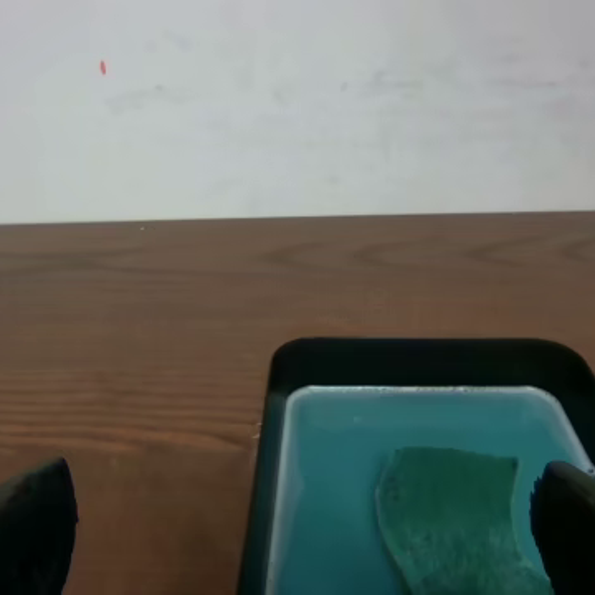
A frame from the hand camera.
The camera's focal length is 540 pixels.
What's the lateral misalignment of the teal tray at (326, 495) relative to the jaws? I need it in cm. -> 1.1 right
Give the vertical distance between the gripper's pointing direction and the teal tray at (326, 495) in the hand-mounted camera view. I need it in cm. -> 14.5 down
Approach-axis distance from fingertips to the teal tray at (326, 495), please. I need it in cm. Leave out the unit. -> 13.7
